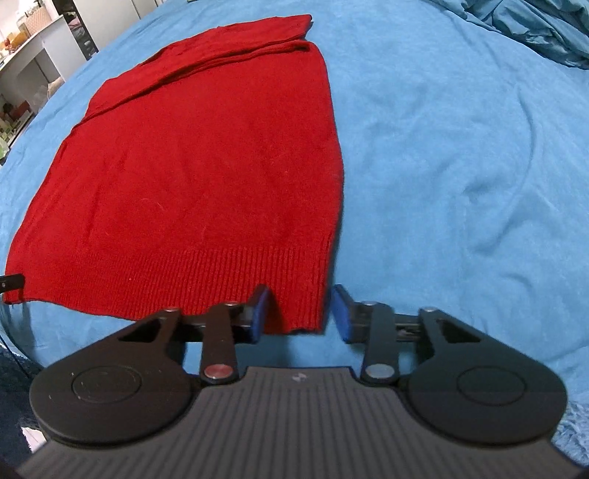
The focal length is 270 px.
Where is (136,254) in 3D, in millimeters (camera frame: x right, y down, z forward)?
(-116, 12, 171)

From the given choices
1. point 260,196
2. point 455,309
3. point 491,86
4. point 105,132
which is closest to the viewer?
point 455,309

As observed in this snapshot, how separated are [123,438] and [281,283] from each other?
11.1 centimetres

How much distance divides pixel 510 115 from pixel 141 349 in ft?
1.134

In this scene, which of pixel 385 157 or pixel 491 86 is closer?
pixel 385 157

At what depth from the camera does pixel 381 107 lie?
227 mm

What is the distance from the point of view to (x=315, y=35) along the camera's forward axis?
0.364 metres

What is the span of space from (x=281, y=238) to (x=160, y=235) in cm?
9.0

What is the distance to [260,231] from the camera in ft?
0.530

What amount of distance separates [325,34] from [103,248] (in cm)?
44.2

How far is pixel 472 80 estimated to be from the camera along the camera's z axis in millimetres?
245

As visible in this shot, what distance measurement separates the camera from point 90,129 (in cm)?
32.1

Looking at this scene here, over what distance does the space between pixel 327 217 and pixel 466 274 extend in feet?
0.302

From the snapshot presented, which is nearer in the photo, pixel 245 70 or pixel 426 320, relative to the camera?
pixel 426 320

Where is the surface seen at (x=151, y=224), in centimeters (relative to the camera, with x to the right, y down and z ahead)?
(-10.9, -1.0, 18.3)

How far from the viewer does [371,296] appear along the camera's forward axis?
14.1 centimetres

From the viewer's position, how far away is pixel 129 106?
0.322 meters

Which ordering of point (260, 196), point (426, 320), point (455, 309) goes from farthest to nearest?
point (260, 196) > point (455, 309) > point (426, 320)

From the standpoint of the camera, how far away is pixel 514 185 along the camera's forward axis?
0.536ft

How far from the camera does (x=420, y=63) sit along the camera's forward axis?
27.4 cm

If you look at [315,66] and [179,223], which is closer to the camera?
[179,223]

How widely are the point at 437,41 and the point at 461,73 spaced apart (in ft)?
0.406

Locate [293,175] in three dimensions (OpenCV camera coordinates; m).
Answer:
(-0.004, -0.041, 0.182)
